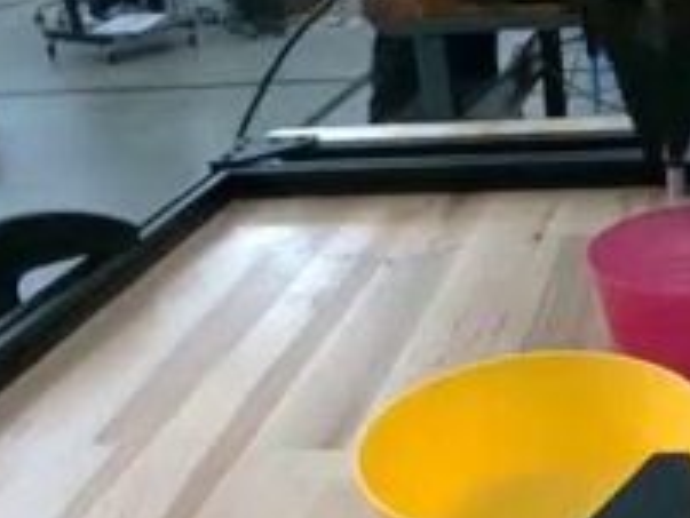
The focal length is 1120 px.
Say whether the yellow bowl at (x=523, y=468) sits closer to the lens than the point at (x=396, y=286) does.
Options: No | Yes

Yes

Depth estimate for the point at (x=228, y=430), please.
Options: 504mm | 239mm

504mm

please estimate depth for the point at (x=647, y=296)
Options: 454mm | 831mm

454mm

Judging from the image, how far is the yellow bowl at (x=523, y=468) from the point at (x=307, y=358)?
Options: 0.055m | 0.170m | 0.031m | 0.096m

0.170m

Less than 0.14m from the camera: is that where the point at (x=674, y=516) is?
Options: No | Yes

Yes

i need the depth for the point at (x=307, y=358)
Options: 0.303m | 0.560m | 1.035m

0.560m

